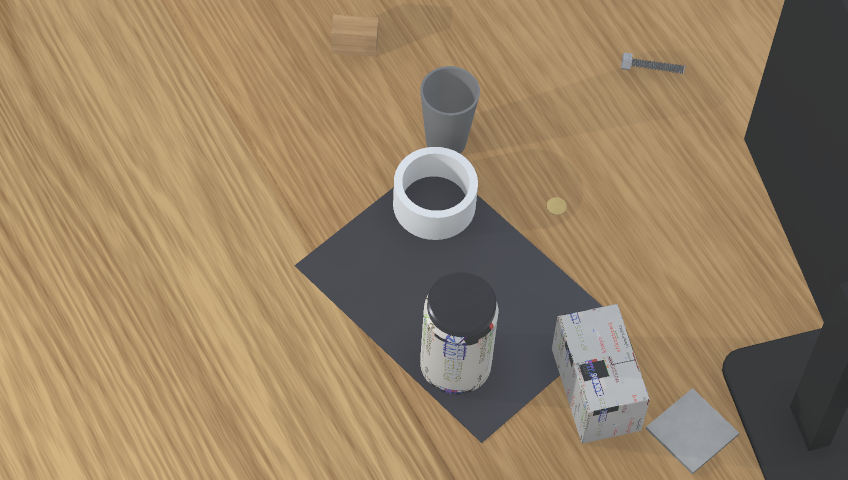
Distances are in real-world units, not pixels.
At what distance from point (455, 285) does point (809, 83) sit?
41.8cm

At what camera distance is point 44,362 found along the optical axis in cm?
311.3

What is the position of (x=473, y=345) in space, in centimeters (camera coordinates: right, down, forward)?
(5.1, 11.0, 223.0)

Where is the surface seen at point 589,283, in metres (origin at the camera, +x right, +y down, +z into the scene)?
(0.186, 0.049, 2.408)

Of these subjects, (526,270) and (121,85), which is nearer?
(526,270)

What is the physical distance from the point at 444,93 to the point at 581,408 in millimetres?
421

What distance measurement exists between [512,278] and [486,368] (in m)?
0.14

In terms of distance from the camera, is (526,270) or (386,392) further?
(386,392)

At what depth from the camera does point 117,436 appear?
10.027ft

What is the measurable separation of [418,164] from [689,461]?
0.46m

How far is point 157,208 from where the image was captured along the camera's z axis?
3.25 meters

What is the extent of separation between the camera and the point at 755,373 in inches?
92.32

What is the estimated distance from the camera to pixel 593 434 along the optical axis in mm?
2290

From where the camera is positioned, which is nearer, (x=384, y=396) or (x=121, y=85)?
(x=384, y=396)

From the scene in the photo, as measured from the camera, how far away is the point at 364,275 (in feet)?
7.88

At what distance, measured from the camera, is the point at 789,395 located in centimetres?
233.3

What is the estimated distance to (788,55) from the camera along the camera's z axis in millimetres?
2164

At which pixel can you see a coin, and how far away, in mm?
(556,206), 2456 mm

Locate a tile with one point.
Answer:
[692,431]
